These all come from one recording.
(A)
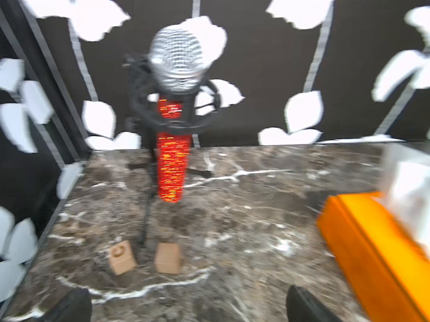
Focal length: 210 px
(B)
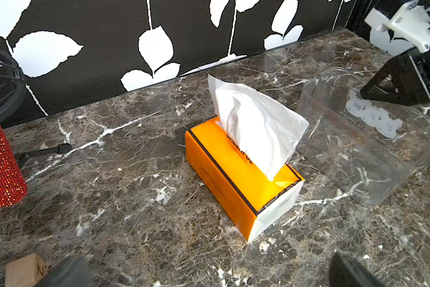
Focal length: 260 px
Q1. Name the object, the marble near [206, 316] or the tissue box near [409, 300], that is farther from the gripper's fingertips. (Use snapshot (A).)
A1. tissue box

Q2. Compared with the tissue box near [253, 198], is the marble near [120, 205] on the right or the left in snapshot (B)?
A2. left

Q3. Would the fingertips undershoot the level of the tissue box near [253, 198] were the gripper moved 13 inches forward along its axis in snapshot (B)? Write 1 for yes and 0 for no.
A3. 0

